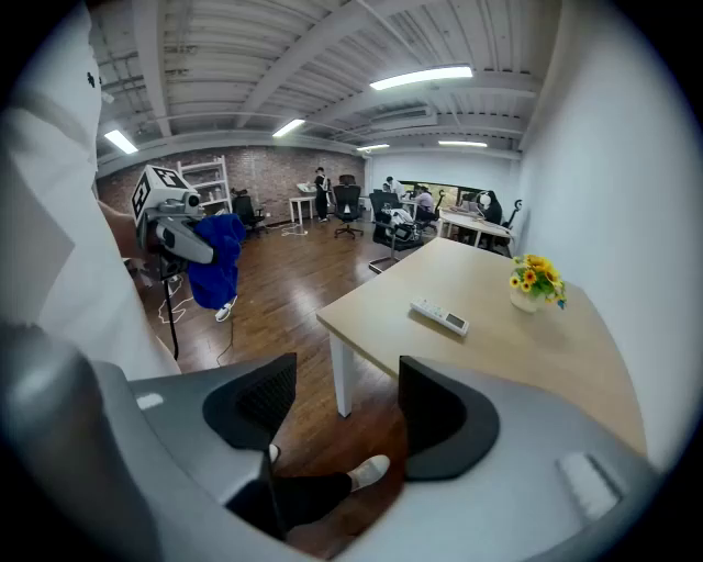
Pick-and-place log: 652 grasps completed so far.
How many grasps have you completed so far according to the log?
652 grasps

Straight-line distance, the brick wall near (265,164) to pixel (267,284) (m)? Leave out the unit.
3.70

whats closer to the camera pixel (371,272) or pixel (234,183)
pixel (371,272)

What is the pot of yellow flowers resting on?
The pot of yellow flowers is on the light wooden table.

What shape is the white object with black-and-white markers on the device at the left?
Roughly a cube

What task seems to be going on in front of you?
A gripper is being moved toward a table, perhaps to pick up an item from it.

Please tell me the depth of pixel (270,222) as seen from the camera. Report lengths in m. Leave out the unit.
4.28

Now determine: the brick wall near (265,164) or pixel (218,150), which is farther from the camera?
brick wall near (265,164)

